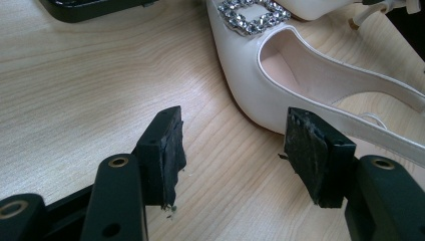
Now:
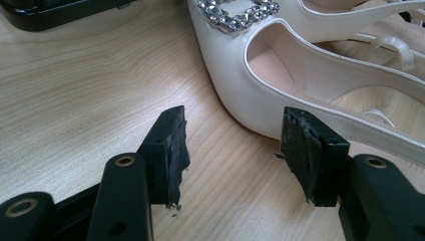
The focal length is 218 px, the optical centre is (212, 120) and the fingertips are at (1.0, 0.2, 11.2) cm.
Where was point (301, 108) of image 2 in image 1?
[304, 109]
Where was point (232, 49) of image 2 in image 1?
[246, 50]
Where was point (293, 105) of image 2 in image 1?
[297, 105]
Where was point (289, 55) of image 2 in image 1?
[295, 59]
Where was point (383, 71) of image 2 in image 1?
[380, 79]
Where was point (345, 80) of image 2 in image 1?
[345, 85]
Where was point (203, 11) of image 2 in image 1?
[223, 14]
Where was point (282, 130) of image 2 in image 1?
[286, 131]
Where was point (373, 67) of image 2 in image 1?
[372, 75]
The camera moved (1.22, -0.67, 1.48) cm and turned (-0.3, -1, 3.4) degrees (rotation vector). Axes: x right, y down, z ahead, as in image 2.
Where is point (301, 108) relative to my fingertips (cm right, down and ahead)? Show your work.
In image 1: (304, 109)
Lens distortion: small
Corrected for the turn = (304, 109) rotated by (0.3, 1, -3.4) degrees = (308, 102)
Disparity in x = 308 - 301 = 7 px, too small to triangulate
Depth: about 10.9 cm
Right of the camera = (x - centre x) * depth / focal length = (301 - 212) * 10.9 / 218 = 4.5 cm
Down from the camera = (y - centre y) * depth / focal length = (108 - 120) * 10.9 / 218 = -0.6 cm
Offset = (right, down, depth) - fingertips = (4.5, -0.6, 10.9) - (1.0, 0.2, 11.2) = (3.5, -0.8, -0.3) cm
Between the fingers? maybe
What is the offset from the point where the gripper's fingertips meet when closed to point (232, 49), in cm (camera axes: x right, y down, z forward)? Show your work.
In image 1: (246, 50)
Lens distortion: small
Corrected for the turn = (246, 50) rotated by (0.3, 1, -3.4) degrees = (246, 47)
Disparity in x = 246 - 232 = 14 px
Pixels from centre = 246 - 212 = 34 px
Depth = (focal length * move right - pixels from centre * move ahead) / disparity = (218 * 1.22 - 34 * 1.48) / 14 = (265.96 - 50.32) / 14 = 215.64 / 14 = 15.4 cm
Right of the camera = (x - centre x) * depth / focal length = (232 - 212) * 15.4 / 218 = 1.4 cm
Down from the camera = (y - centre y) * depth / focal length = (49 - 120) * 15.4 / 218 = -5.0 cm
Offset = (right, down, depth) - fingertips = (1.4, -5.0, 15.4) - (1.0, 0.2, 11.2) = (0.4, -5.2, 4.2) cm
Between the fingers? no
